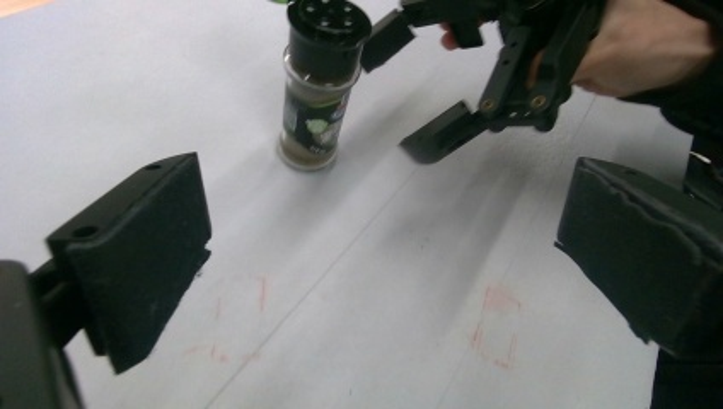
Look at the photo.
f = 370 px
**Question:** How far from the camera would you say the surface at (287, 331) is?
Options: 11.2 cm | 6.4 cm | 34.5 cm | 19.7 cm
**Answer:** 19.7 cm

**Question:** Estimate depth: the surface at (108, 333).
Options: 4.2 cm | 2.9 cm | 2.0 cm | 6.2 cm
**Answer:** 6.2 cm

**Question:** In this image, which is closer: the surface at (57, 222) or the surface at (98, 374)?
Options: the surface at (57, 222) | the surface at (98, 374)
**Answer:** the surface at (98, 374)

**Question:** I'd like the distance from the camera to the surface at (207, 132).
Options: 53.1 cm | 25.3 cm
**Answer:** 25.3 cm

